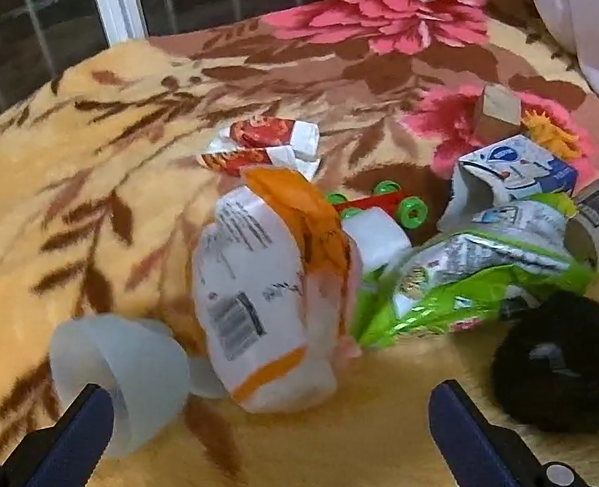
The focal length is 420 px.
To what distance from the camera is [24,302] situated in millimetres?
221

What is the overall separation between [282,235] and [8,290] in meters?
0.19

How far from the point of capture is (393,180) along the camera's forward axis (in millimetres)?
292

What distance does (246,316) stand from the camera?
0.17m

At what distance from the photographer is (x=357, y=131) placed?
1.093 feet

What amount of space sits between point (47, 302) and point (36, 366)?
43 millimetres

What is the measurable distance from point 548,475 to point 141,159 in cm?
33.7

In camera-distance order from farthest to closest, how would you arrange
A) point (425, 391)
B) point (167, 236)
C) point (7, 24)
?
point (7, 24)
point (167, 236)
point (425, 391)

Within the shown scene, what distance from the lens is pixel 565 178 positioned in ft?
0.72

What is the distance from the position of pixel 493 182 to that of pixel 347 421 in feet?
0.51

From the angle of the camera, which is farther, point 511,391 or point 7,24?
point 7,24

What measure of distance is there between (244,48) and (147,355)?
44.0 cm

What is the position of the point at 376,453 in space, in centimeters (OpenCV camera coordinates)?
(3.2, 8.2, 14.9)

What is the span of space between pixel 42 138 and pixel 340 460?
1.362 feet

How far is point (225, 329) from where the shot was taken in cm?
16.9

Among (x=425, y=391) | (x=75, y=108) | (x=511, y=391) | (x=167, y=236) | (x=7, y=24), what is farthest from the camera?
(x=7, y=24)

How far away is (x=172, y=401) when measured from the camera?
16.0cm

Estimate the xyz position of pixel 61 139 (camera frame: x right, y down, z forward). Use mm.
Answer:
(-239, -111, 369)

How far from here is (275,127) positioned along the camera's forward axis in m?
0.28

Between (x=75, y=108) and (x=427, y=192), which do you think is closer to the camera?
(x=427, y=192)

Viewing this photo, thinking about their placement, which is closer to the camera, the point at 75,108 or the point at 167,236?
the point at 167,236

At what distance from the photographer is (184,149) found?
13.04 inches

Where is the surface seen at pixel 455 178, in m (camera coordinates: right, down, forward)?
(0.096, -0.041, 0.244)
